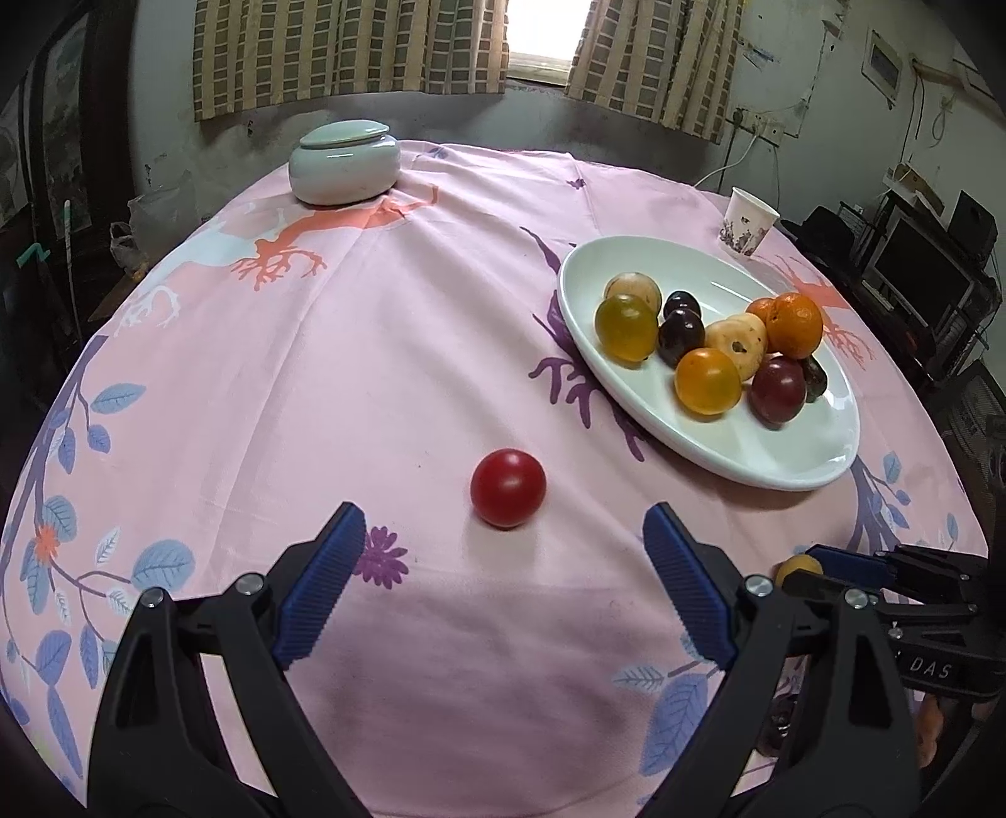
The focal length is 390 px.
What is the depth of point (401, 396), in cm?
20.2
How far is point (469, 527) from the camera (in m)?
0.160
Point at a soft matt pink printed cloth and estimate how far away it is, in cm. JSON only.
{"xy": [390, 353], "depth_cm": 22.1}
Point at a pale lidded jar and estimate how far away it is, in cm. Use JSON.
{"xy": [344, 165], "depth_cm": 33.6}
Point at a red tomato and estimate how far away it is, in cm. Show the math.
Pixel: (508, 488)
Opposite edges: (489, 525), (525, 452)
Size in the image = sqrt((525 - 489)^2 + (525 - 452)^2) = 81 px
Real size ≈ 3.4 cm
Distance = focal length * real size / size in the image = 390 * 3.4 / 81 = 16.4 cm
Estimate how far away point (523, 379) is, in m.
0.220
